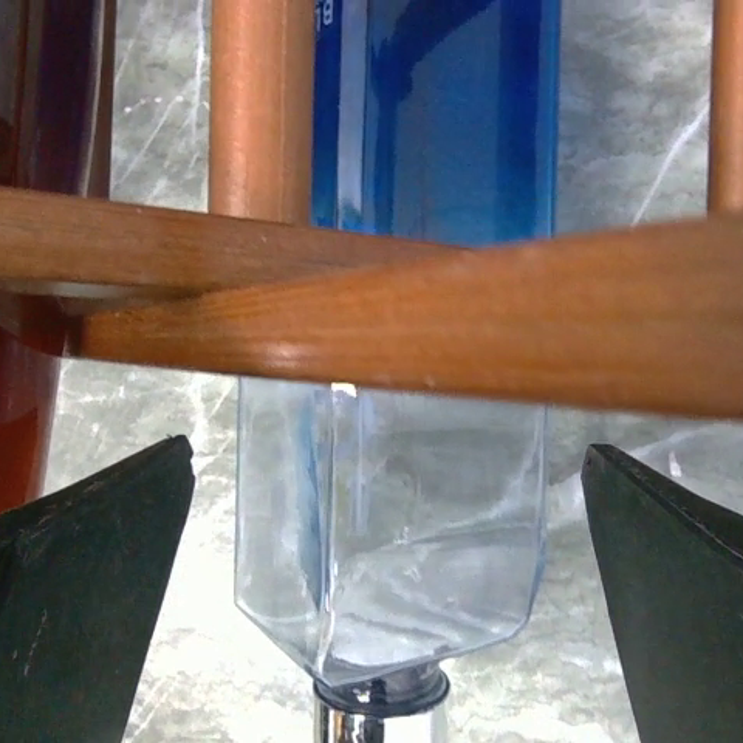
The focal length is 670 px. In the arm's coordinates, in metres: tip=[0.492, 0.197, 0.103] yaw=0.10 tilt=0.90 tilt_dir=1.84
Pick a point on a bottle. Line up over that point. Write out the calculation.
Bottle: pixel (390, 479)
Going straight down, the gripper lands at: (384, 452)
Gap right in the image ≈ 0.003 m
Gap up in the image ≈ -0.005 m
Image right, in the arm's axes = (cos(yaw), sin(yaw)) = (cos(0.10), sin(0.10)) = (0.995, 0.100)
Image up, in the arm's axes = (-sin(yaw), cos(yaw)) = (-0.100, 0.995)
Move = gap right * image right + gap up * image up = 0.003 * (0.995, 0.100) + (-0.005) * (-0.100, 0.995) = (0.003, -0.005) m
Goal = tip + move = (0.492, 0.197) + (0.003, -0.005) = (0.495, 0.192) m
Distance to move = sqrt(0.003^2 + (-0.005)^2) = 0.006 m
Lined up already (within 0.02 m)? 0.006 < 0.02, so yes
